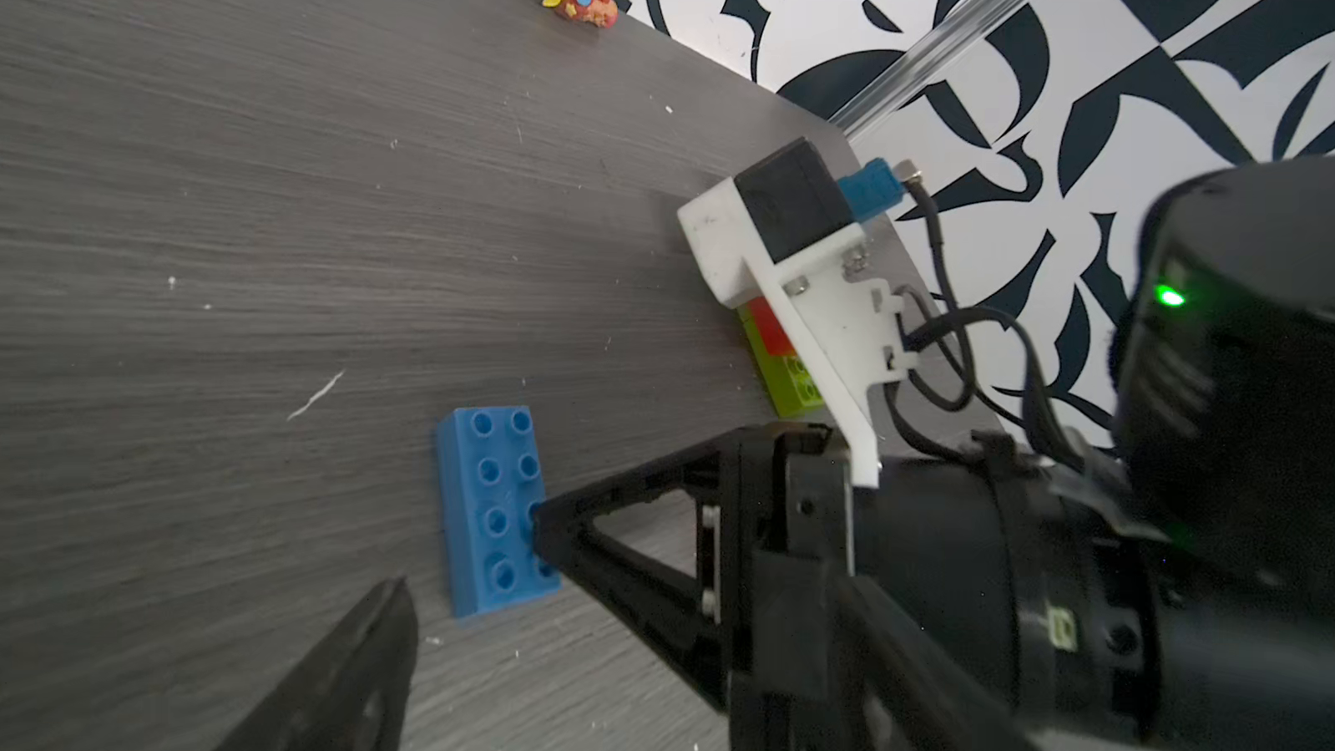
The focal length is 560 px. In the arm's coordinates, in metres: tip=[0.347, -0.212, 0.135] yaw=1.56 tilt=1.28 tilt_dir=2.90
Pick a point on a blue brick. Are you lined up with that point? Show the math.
Blue brick: at (489, 459)
Going straight down, the gripper lands at: (369, 708)
Error right in the picture ≈ 0.015 m
Error up in the picture ≈ 0.068 m
Picture right, in the arm's axes = (cos(yaw), sin(yaw)) = (cos(1.56), sin(1.56)) = (0.011, 1.000)
Picture up, in the arm's axes = (-sin(yaw), cos(yaw)) = (-1.000, 0.011)
Move = error right × picture right + error up × picture up = 0.015 × (0.011, 1.000) + 0.068 × (-1.000, 0.011) = (-0.068, 0.016) m
New position = tip + move = (0.347, -0.212) + (-0.068, 0.016) = (0.279, -0.196) m
Length of the move = √((-0.068)² + 0.016²) = 0.070 m
Lined up (within 0.02 m)? 0.070 ≥ 0.02, so no
